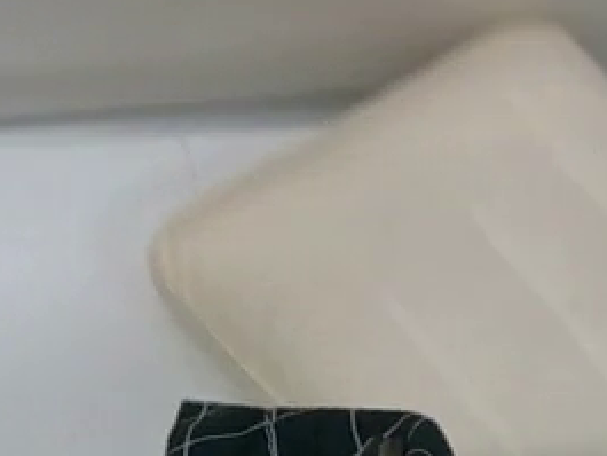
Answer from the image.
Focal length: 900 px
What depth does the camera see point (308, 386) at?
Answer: Roughly 45 cm.
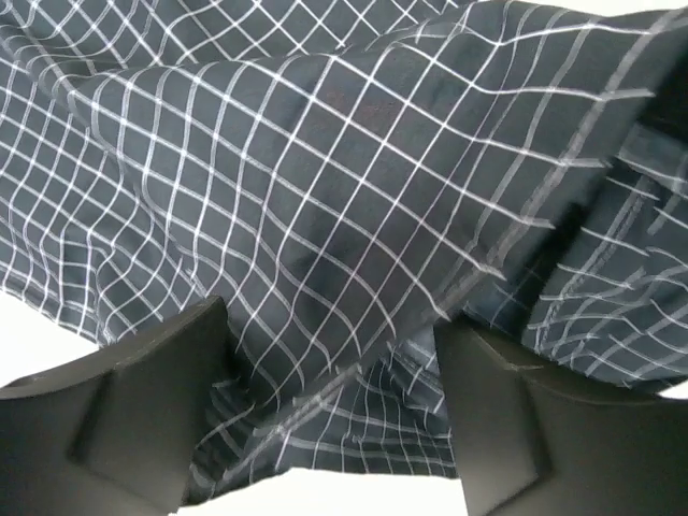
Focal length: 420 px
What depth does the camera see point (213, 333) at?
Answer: Roughly 14 cm.
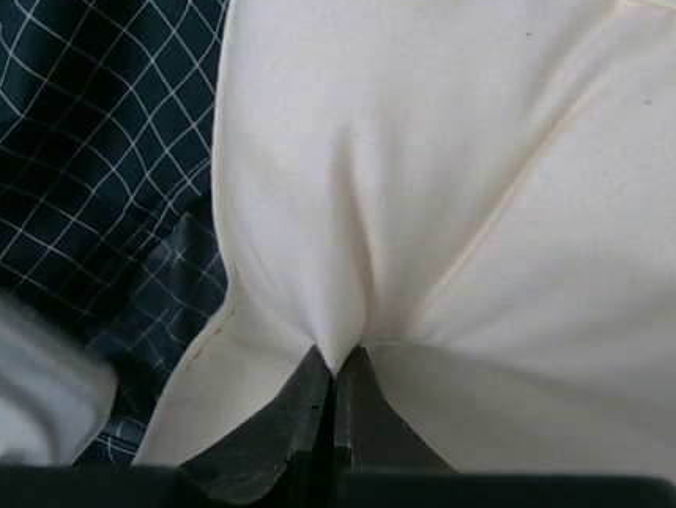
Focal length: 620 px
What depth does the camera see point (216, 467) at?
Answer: Roughly 8 cm.
